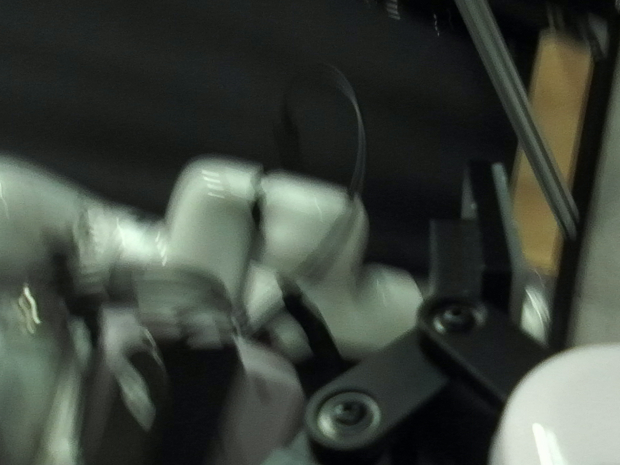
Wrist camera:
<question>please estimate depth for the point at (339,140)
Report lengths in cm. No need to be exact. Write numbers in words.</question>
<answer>One hundred six centimetres</answer>
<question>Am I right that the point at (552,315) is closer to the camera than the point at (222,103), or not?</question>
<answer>Yes</answer>
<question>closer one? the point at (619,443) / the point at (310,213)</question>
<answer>The point at (619,443)</answer>
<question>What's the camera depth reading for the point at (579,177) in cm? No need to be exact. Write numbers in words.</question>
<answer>Seventy-one centimetres</answer>
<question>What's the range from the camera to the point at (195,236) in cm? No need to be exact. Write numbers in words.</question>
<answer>Seventy centimetres</answer>
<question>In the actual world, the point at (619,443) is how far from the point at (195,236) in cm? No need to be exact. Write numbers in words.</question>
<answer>Sixty-five centimetres</answer>
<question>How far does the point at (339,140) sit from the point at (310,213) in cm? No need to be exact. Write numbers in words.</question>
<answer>Forty centimetres</answer>
